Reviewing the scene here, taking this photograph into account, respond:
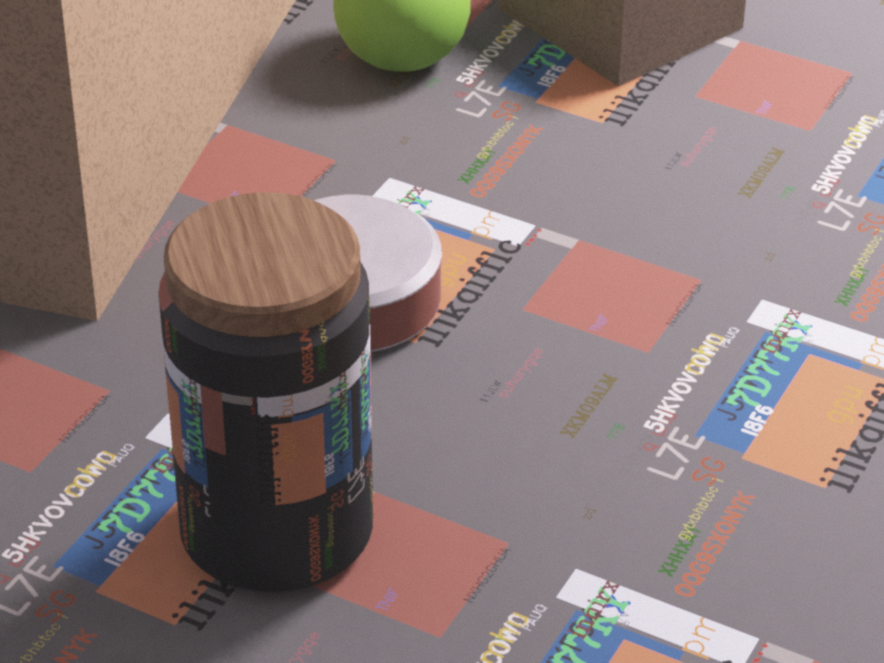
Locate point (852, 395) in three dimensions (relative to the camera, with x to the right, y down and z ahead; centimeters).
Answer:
(18.7, 2.9, 108.9)

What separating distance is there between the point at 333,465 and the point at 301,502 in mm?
20

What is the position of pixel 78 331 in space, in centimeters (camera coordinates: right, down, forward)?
(-17.0, 0.0, 112.0)

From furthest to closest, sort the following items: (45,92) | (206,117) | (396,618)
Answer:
(206,117) > (45,92) > (396,618)

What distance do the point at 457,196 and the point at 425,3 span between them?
0.368 ft

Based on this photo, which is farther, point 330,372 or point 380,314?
point 380,314

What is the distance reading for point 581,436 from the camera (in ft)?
3.500

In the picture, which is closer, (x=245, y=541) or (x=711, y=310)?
(x=245, y=541)

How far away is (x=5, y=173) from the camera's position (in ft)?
3.555

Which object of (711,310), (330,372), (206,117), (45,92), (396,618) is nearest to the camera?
(330,372)

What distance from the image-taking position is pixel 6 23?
1.029m

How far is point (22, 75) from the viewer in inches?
41.13

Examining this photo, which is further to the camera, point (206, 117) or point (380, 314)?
point (206, 117)

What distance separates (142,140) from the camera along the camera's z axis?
1.141 m

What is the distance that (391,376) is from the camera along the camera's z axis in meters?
1.097

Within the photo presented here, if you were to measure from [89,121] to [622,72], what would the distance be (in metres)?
0.329

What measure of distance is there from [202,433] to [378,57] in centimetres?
37.8

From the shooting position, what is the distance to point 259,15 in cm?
128.4

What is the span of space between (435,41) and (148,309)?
0.232 meters

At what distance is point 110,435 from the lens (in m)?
1.065

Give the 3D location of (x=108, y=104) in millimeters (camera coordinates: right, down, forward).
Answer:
(-152, -103, 1089)

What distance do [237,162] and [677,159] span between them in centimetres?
22.6

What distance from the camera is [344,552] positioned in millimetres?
988
